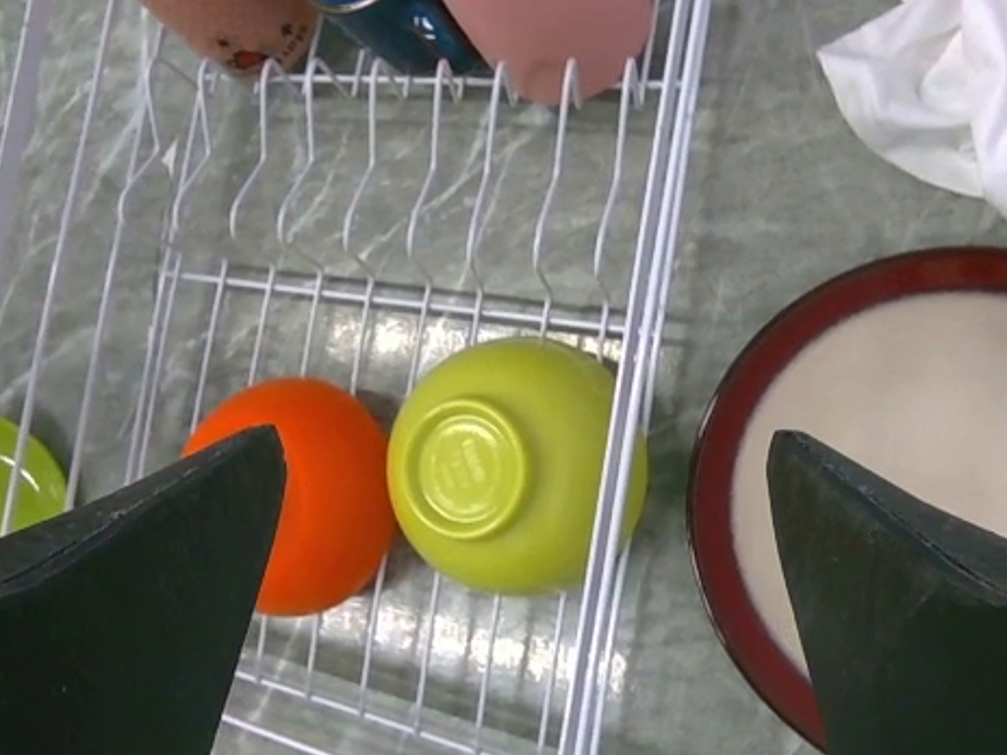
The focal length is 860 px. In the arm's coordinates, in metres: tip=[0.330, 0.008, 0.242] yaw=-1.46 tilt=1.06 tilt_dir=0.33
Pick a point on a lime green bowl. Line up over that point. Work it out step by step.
Lime green bowl: at (498, 443)
Spot straight below the gripper: (736, 459)
Gap right in the image ≈ -0.074 m
Gap up in the image ≈ 0.005 m
Image right, in the arm's axes = (cos(yaw), sin(yaw)) = (cos(-1.46), sin(-1.46)) = (0.111, -0.994)
Image up, in the arm's axes = (-sin(yaw), cos(yaw)) = (0.994, 0.111)
Move = gap right × image right + gap up × image up = -0.074 × (0.111, -0.994) + 0.005 × (0.994, 0.111) = (-0.003, 0.074) m
New position = tip + move = (0.330, 0.008) + (-0.003, 0.074) = (0.327, 0.082) m
Length of the move = √((-0.003)² + 0.074²) = 0.074 m
Lined up before moving (within 0.02 m)? 0.074 ≥ 0.02, so no
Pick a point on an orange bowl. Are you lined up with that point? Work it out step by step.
Orange bowl: at (339, 526)
Spot straight below the gripper: (736, 459)
Gap right in the image ≈ -0.163 m
Gap up in the image ≈ -0.028 m
Image right, in the arm's axes = (cos(yaw), sin(yaw)) = (cos(-1.46), sin(-1.46)) = (0.111, -0.994)
Image up, in the arm's axes = (-sin(yaw), cos(yaw)) = (0.994, 0.111)
Move = gap right × image right + gap up × image up = -0.163 × (0.111, -0.994) + (-0.028) × (0.994, 0.111) = (-0.046, 0.159) m
New position = tip + move = (0.330, 0.008) + (-0.046, 0.159) = (0.284, 0.167) m
Length of the move = √((-0.046)² + 0.159²) = 0.166 m
Lined up (within 0.02 m)? 0.166 ≥ 0.02, so no
